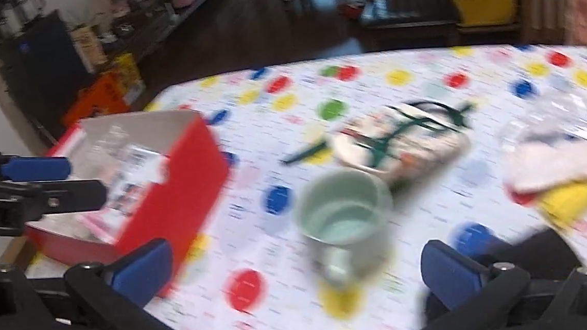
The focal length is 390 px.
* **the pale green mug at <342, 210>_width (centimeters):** 7.9
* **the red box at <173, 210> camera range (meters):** 0.407
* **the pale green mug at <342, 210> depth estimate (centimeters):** 38.4
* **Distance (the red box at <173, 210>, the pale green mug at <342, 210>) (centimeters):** 18.4
